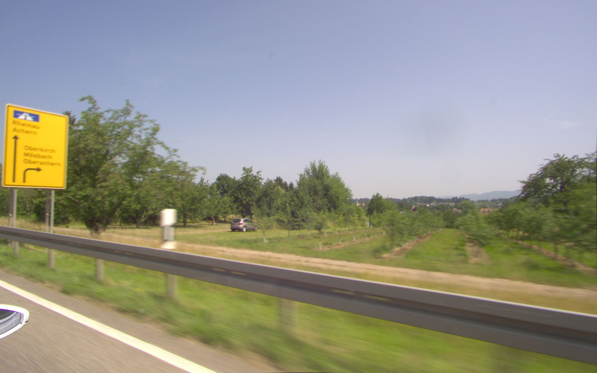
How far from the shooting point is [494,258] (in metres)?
19.9

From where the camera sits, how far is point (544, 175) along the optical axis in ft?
131

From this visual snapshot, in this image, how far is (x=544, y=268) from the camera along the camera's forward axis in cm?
1429

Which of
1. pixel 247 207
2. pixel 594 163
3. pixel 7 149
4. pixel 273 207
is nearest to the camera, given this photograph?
pixel 7 149

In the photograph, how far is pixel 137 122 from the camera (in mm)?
13950

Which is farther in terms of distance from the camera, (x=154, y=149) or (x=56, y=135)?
(x=154, y=149)

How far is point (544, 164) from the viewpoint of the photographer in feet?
140

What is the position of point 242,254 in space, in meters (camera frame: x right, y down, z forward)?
(-3.46, 3.69, 18.87)

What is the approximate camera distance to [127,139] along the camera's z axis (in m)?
14.2

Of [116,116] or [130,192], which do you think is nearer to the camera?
[130,192]

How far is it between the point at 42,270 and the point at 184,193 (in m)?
31.9

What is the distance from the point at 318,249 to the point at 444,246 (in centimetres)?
1143

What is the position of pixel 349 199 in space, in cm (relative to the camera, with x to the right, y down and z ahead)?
(944, 125, 5711)

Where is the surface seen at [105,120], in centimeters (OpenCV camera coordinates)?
(-931, -333, 1473)

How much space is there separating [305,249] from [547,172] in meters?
37.9

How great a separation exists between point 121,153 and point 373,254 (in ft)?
50.5

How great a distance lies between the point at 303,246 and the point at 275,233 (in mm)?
13183

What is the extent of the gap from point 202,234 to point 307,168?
3339cm

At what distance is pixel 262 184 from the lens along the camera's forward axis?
182ft

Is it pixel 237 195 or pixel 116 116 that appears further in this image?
pixel 237 195

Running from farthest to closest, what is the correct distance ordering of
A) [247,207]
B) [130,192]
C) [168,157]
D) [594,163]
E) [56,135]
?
[247,207] > [594,163] > [168,157] > [130,192] > [56,135]

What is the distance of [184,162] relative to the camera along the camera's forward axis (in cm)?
1400

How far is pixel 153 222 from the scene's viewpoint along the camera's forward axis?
159 ft
